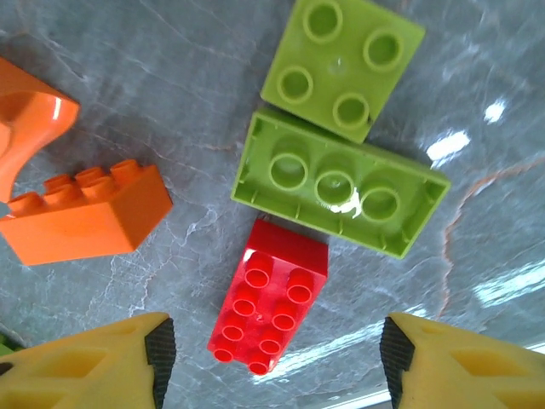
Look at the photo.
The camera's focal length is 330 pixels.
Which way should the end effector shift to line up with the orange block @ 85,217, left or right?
That's left.
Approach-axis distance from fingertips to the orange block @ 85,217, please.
24 mm ahead.
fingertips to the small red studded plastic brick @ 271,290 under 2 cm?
No
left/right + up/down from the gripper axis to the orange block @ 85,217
It's 61 mm left and 22 mm up in the gripper's frame.
